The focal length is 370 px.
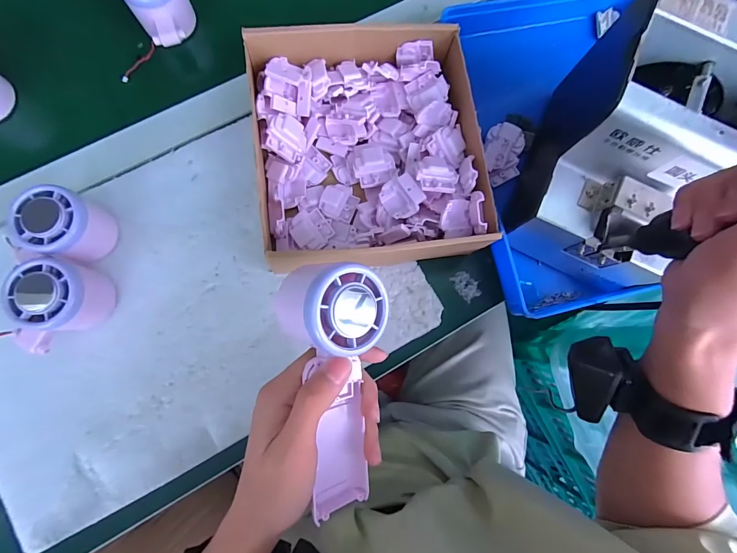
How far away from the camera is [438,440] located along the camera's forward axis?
1.517 ft

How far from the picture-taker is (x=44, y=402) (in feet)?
1.036

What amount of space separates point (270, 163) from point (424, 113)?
149 millimetres

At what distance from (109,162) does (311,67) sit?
22.1cm

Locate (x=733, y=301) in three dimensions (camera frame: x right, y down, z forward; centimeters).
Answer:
(17.2, 1.2, 17.3)

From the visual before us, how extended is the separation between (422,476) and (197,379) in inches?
10.04

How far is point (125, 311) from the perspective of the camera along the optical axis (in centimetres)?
33.6

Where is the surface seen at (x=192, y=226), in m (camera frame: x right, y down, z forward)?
(-0.169, -0.048, 0.352)

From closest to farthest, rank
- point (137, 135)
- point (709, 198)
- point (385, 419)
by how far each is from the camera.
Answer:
point (709, 198) < point (137, 135) < point (385, 419)

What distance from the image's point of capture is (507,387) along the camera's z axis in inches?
21.02

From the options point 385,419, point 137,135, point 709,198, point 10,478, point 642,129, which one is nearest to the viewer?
point 709,198

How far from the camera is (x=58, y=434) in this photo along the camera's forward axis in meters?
0.316

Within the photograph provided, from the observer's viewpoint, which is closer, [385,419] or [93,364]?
[93,364]

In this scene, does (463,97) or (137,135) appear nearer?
(463,97)

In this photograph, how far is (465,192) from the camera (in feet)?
1.073

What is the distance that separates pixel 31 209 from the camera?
292 mm

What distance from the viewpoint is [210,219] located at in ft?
1.164

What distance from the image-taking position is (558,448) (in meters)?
0.673

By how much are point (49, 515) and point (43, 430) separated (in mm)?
72

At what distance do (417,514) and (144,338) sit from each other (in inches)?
11.09

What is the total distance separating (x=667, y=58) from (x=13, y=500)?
62.9 centimetres

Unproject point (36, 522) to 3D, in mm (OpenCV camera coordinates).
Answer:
(-284, 211, 315)

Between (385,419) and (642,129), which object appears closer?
(642,129)
